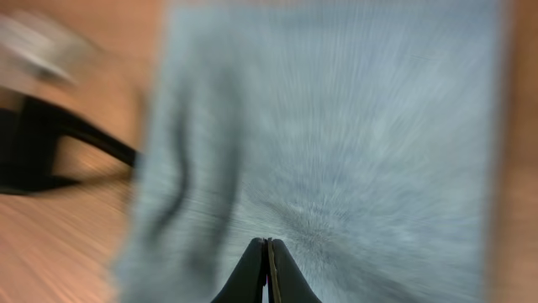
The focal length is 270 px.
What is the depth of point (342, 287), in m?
0.211
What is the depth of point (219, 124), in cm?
26.5
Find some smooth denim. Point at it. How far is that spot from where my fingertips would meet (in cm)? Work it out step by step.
Where the fingertips would meet: pixel (265, 250), depth ≈ 9.5 cm
Smooth denim: pixel (353, 126), depth ≈ 22.2 cm
Forward = object depth - fingertip depth = 22.2 - 9.5 = 12.7 cm
Right of the fingertips ≈ 7.1 cm
Down from the fingertips ≈ -5.4 cm
Total distance = √(forward² + right² + down²) = √(12.7² + 7.1² + (-5.4)²) = 15.5 cm
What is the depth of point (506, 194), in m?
0.183
